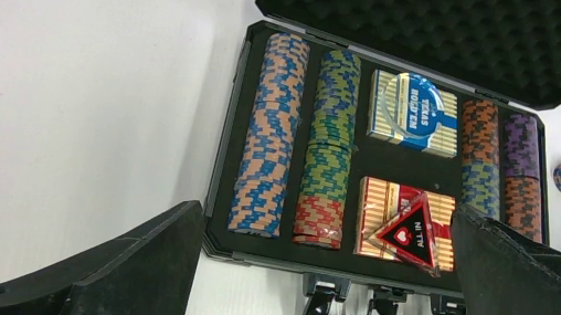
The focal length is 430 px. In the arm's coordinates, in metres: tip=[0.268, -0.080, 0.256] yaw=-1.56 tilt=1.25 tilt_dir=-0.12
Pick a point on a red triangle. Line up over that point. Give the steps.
Red triangle: at (410, 231)
Going straight down, the gripper lands at: (222, 276)
Offset right in the picture ≈ 0.140 m
Offset up in the picture ≈ 0.035 m
Picture right, in the arm's axes = (cos(yaw), sin(yaw)) = (cos(-1.56), sin(-1.56)) = (0.011, -1.000)
Picture up, in the arm's axes = (-sin(yaw), cos(yaw)) = (1.000, 0.011)
Move = offset right × picture right + offset up × picture up = 0.140 × (0.011, -1.000) + 0.035 × (1.000, 0.011) = (0.037, -0.140) m
Target = tip + move = (0.268, -0.080) + (0.037, -0.140) = (0.305, -0.220) m
Length of the move = √(0.037² + (-0.140)²) = 0.145 m
Lined up before moving (within 0.02 m)? 0.145 ≥ 0.02, so no
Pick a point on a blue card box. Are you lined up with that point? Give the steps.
Blue card box: at (384, 119)
Going straight down, the gripper lands at: (222, 276)
Offset right in the picture ≈ 0.123 m
Offset up in the picture ≈ 0.135 m
Picture right, in the arm's axes = (cos(yaw), sin(yaw)) = (cos(-1.56), sin(-1.56)) = (0.011, -1.000)
Picture up, in the arm's axes = (-sin(yaw), cos(yaw)) = (1.000, 0.011)
Move = offset right × picture right + offset up × picture up = 0.123 × (0.011, -1.000) + 0.135 × (1.000, 0.011) = (0.136, -0.122) m
Target = tip + move = (0.268, -0.080) + (0.136, -0.122) = (0.404, -0.202) m
Length of the move = √(0.136² + (-0.122)²) = 0.183 m
Lined up (within 0.02 m)? 0.183 ≥ 0.02, so no
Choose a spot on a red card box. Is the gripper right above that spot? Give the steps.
Red card box: at (377, 214)
Going straight down, the gripper lands at: (222, 276)
Offset right in the picture ≈ 0.114 m
Offset up in the picture ≈ 0.049 m
Picture right, in the arm's axes = (cos(yaw), sin(yaw)) = (cos(-1.56), sin(-1.56)) = (0.011, -1.000)
Picture up, in the arm's axes = (-sin(yaw), cos(yaw)) = (1.000, 0.011)
Move = offset right × picture right + offset up × picture up = 0.114 × (0.011, -1.000) + 0.049 × (1.000, 0.011) = (0.050, -0.113) m
Target = tip + move = (0.268, -0.080) + (0.050, -0.113) = (0.318, -0.193) m
Length of the move = √(0.050² + (-0.113)²) = 0.124 m
Lined up (within 0.02 m)? 0.124 ≥ 0.02, so no
